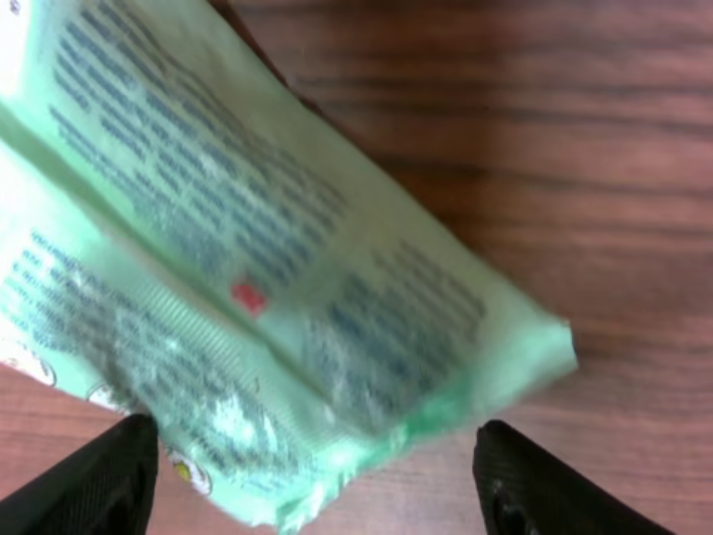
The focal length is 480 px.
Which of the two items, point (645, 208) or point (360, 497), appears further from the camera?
point (360, 497)

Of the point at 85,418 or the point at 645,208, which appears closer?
the point at 645,208

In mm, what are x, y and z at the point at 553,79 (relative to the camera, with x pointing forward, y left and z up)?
(76, -30, 29)

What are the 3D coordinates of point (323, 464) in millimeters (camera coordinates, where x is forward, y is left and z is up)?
(103, 7, -42)

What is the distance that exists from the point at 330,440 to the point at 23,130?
0.083 meters

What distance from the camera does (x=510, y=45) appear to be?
0.241 ft

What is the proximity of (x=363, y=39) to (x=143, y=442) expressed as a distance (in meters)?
0.079

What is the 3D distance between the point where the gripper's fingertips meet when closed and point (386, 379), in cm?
1.9

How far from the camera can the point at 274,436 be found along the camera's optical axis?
0.099 m

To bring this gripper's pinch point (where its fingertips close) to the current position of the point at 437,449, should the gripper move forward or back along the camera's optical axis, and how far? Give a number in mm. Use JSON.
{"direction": "forward", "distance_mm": 19}

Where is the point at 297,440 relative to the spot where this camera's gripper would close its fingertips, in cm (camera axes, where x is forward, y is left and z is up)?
(0.5, 0.4, -0.2)

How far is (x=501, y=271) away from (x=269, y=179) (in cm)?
4.5

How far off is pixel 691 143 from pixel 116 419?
0.433 ft

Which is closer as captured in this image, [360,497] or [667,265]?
[667,265]

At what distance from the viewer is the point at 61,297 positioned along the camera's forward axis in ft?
0.297

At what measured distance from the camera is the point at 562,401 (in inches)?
4.11

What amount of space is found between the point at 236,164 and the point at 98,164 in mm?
25

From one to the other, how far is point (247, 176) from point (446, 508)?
9.6 cm

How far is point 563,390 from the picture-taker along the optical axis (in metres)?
0.103

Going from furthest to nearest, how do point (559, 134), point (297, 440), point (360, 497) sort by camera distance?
point (360, 497)
point (297, 440)
point (559, 134)

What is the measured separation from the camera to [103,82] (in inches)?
3.01

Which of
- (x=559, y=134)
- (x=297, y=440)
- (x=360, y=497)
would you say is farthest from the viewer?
(x=360, y=497)

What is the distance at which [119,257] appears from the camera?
87 millimetres

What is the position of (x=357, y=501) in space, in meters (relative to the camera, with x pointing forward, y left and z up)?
(0.124, 0.000, -0.060)

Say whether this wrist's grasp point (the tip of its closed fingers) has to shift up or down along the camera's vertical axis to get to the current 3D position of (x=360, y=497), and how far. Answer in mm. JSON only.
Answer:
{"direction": "down", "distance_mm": 24}

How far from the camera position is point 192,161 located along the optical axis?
0.264 ft

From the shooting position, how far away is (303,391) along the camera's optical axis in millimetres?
96
